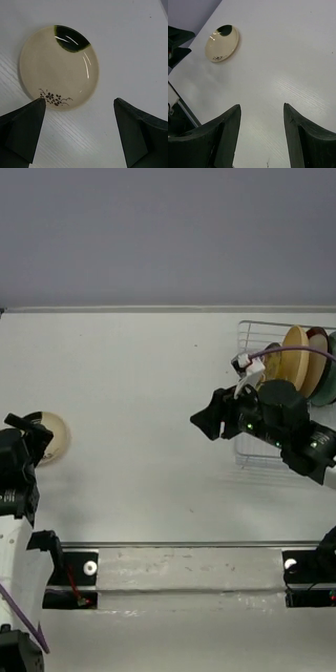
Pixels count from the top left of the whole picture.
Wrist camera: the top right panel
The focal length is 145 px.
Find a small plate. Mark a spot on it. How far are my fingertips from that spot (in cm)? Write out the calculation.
Where the fingertips would meet: at (261, 107), depth ≈ 14.9 cm
Small plate: at (222, 43), depth ≈ 53.6 cm
Ahead = object depth − fingertip depth = 53.6 − 14.9 = 38.7 cm
Right of the fingertips ≈ -16.3 cm
Down from the fingertips ≈ -18.9 cm
Straight-line distance = √(ahead² + right² + down²) = √(38.7² + (-16.3)² + (-18.9)²) = 46.0 cm
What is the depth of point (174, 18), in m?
0.559
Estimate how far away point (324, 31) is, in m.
0.384
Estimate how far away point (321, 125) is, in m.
0.321
